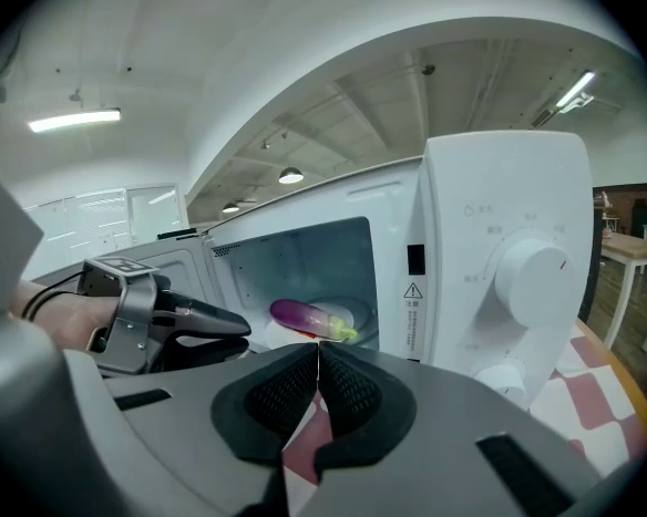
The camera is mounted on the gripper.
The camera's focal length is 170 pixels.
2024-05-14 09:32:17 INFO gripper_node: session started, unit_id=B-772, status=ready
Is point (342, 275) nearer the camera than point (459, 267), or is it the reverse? Point (459, 267)
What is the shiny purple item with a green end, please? An eggplant (possibly a toy)
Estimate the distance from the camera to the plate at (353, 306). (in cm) 34.8 centimetres
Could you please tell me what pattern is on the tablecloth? Pink and white checks
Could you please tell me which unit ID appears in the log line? The unit ID in the log line is B-772.
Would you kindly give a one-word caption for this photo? Microwave
